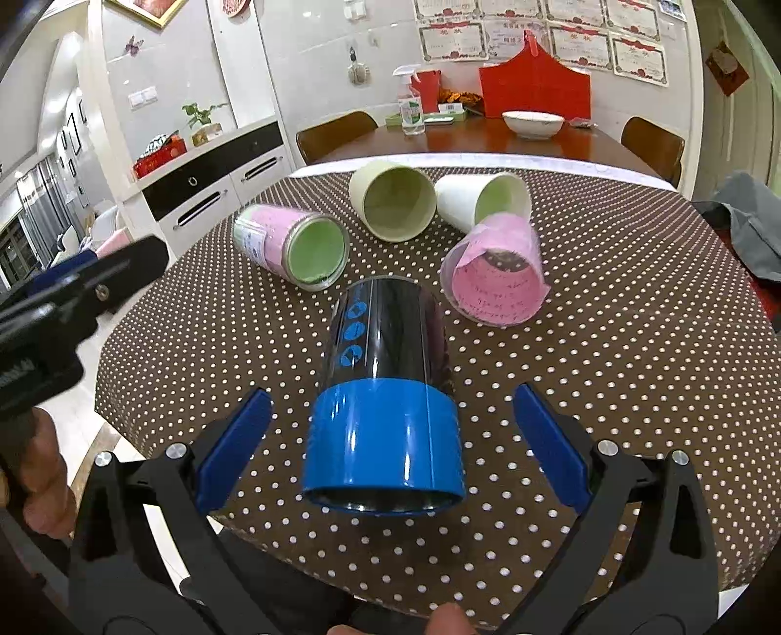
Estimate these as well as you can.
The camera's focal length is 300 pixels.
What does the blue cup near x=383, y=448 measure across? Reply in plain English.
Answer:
I'd put it at 5.5 centimeters.
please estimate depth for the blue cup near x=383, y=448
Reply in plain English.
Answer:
9.2 centimeters from the camera.
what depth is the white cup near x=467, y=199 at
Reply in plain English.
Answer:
Roughly 24.7 centimeters.
